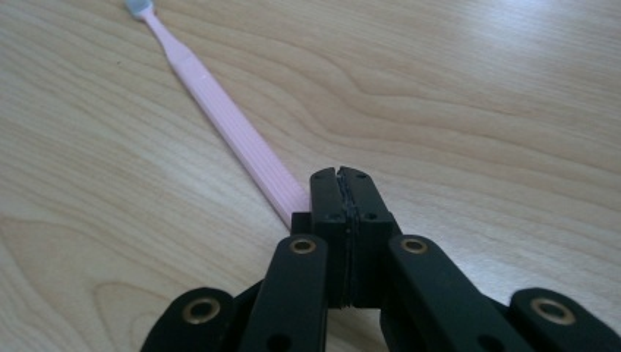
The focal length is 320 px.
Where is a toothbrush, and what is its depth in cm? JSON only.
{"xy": [283, 191], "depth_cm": 11.7}
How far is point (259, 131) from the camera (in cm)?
13.7
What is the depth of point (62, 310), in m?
0.110
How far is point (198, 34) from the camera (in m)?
0.171
